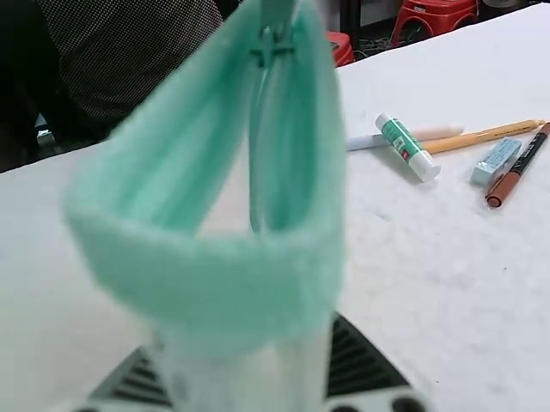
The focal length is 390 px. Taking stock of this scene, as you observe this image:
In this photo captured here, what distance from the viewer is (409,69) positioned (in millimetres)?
408

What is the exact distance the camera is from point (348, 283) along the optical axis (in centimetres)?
25.8

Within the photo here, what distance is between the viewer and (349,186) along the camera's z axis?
0.313 m

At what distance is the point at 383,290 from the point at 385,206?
0.074 metres

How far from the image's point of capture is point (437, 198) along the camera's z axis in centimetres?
28.9

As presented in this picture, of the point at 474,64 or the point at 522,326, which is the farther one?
the point at 474,64

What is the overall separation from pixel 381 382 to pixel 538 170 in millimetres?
264

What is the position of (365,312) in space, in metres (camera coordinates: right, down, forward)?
(0.054, 0.066, 0.237)

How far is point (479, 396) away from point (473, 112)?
0.786 ft

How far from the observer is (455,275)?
0.807 ft

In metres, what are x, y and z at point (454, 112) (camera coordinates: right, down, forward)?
(0.159, -0.082, 0.348)

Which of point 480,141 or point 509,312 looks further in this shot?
point 480,141

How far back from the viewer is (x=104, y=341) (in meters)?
0.272

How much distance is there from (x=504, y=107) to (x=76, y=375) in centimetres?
39.5

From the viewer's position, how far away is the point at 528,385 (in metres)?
0.196

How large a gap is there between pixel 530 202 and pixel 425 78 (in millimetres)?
177

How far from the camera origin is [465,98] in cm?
35.8

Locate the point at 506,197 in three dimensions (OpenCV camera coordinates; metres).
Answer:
(0.158, -0.004, 0.269)

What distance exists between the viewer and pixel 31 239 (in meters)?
0.369

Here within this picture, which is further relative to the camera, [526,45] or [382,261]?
[526,45]

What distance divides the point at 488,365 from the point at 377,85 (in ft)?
0.931
